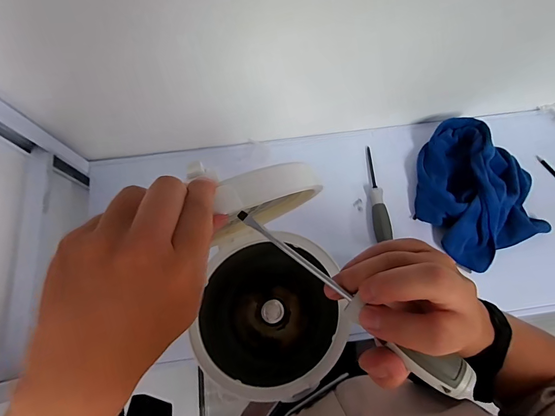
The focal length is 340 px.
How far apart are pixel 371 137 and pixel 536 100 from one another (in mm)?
393

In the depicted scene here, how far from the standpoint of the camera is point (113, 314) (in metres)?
0.19

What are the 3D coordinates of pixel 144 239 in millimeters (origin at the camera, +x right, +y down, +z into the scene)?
(-69, 16, 188)

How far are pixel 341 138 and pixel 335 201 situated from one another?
0.14 meters

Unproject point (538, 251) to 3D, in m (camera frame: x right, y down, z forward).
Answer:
(0.690, 0.116, 0.826)

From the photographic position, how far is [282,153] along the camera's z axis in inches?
26.96

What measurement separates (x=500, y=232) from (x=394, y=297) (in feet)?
1.73

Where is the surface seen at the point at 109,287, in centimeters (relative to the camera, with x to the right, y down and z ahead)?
(-8.5, 4.1, 18.3)

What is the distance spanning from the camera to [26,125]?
22.70 inches

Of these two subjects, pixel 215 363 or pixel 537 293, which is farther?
pixel 537 293

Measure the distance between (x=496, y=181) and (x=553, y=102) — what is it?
12.26 inches

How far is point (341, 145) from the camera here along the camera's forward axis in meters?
0.69

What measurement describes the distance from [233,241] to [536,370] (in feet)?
1.23

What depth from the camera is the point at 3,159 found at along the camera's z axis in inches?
22.10

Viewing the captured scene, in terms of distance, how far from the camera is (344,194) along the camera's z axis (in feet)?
2.17

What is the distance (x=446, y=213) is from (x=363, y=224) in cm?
15.2

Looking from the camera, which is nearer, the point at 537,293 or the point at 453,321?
the point at 453,321

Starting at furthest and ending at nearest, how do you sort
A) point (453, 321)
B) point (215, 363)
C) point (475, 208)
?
1. point (475, 208)
2. point (215, 363)
3. point (453, 321)

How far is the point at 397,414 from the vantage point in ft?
0.95

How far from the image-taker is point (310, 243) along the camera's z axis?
0.46m

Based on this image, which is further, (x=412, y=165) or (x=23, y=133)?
(x=412, y=165)

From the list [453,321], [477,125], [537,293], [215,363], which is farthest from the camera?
[537,293]

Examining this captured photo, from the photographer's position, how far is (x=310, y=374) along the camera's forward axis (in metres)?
0.41
